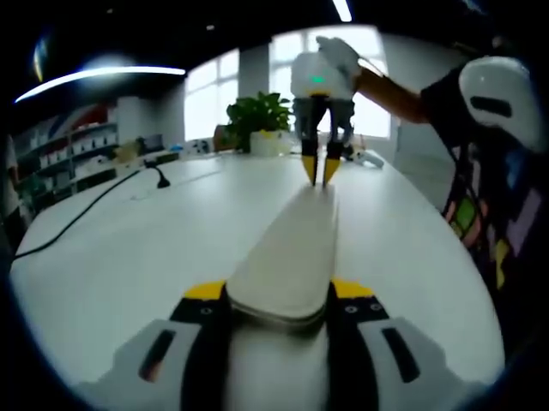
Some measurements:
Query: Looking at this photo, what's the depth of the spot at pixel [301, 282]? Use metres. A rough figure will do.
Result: 0.10 m
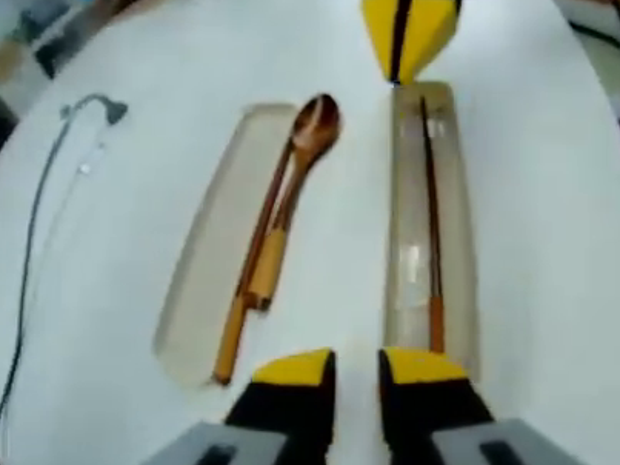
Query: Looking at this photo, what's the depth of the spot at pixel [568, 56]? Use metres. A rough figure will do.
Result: 0.26 m
